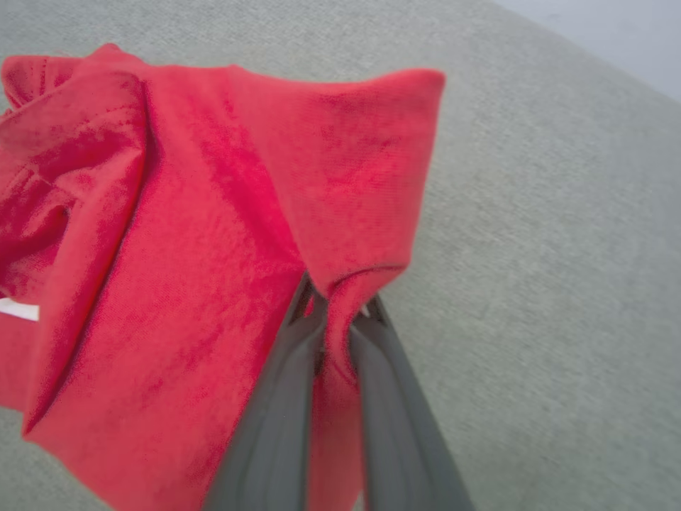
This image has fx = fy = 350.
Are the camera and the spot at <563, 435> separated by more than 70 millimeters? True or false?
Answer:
true
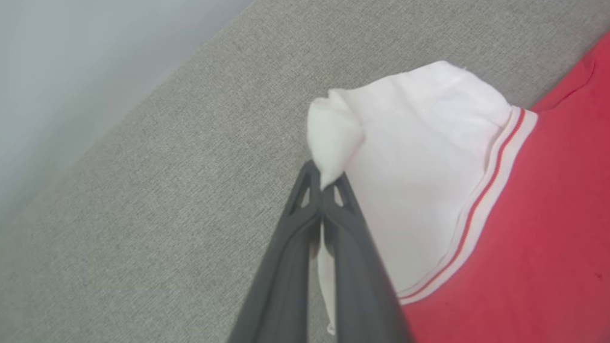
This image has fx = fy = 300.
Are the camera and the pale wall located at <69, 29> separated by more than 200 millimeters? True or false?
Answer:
true
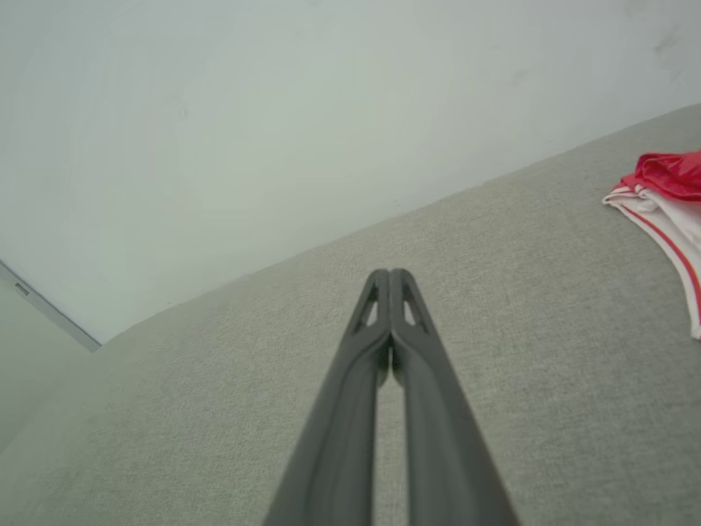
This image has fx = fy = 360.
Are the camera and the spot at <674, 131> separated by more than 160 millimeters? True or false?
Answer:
true
